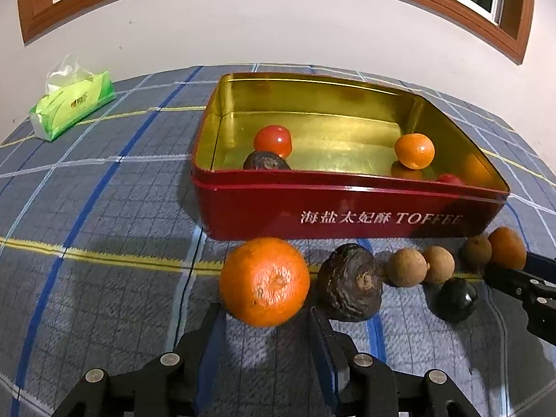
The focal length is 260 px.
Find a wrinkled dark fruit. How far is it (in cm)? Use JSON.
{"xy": [350, 281], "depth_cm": 11.3}
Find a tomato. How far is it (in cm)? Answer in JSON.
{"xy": [273, 140], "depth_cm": 18.4}
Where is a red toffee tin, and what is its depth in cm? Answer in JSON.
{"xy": [347, 211], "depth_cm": 13.9}
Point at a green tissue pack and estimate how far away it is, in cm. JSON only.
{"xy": [71, 104], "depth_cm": 25.4}
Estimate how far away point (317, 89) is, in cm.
23.7
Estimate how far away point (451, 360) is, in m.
0.108
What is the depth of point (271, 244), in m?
0.114
